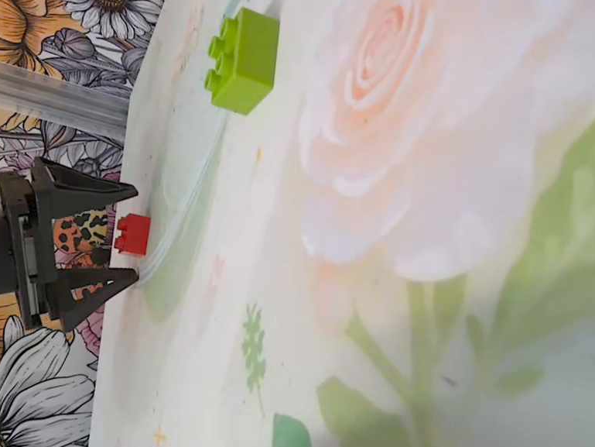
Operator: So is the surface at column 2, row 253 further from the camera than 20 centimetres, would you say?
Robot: yes
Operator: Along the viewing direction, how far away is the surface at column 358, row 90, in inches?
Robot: Estimated at 6.9 inches.
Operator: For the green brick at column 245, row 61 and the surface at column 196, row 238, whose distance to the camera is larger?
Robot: The surface at column 196, row 238 lies farther out.
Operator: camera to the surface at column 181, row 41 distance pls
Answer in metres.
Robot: It's roughly 0.449 metres from the lens.
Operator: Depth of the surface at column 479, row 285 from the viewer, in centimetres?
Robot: The camera is 11.5 centimetres from the surface at column 479, row 285.
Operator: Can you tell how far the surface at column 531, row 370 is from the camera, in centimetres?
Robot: Close to 10.0 centimetres.
